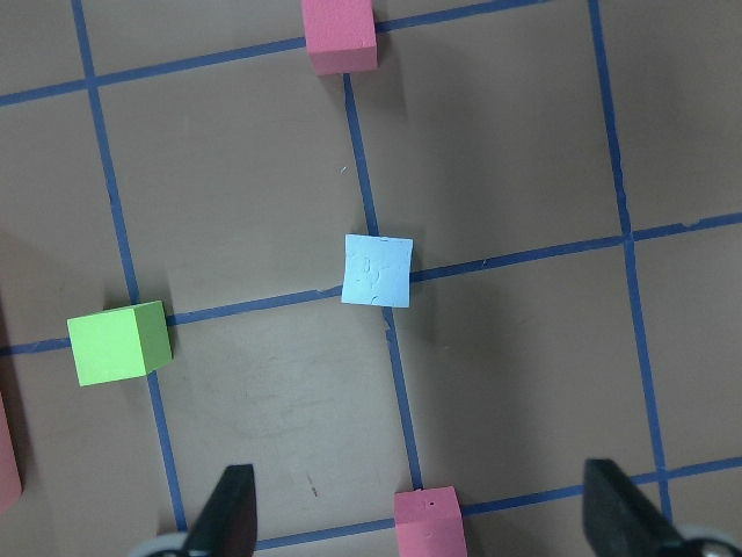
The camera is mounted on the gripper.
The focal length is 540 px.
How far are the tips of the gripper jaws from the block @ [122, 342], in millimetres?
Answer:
~388 millimeters
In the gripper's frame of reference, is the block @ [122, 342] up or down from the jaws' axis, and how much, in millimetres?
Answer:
down: 32 millimeters
